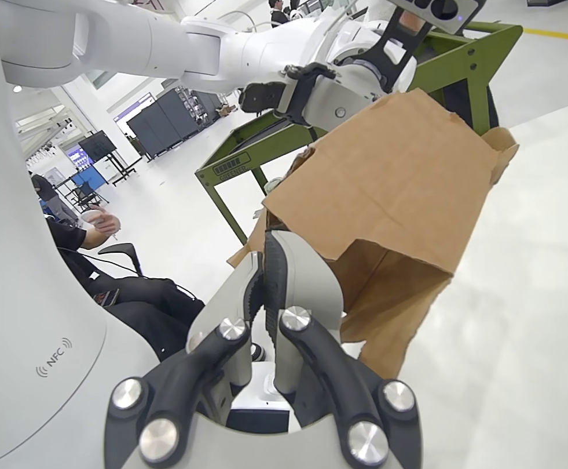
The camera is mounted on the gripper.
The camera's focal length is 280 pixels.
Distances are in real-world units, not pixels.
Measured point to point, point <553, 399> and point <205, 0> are 725.3 centimeters apart.
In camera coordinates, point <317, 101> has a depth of 23.5 centimeters.
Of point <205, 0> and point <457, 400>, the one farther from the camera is point <205, 0>.
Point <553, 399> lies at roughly 22.9 centimeters from the camera.
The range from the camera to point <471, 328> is 31.0 centimeters.
